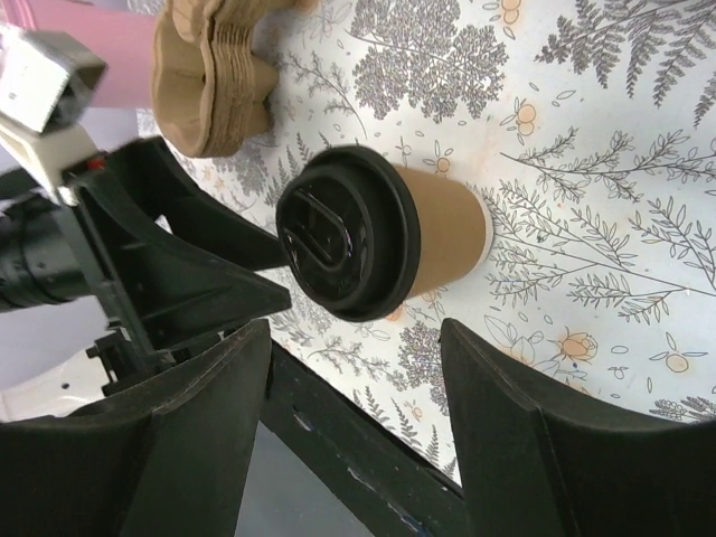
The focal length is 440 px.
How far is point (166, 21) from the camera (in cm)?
35.6
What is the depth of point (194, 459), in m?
0.082
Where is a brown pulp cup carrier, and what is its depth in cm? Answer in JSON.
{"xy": [213, 86], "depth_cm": 32.5}
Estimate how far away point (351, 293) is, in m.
0.208
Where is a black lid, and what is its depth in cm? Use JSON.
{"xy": [347, 215], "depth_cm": 20.5}
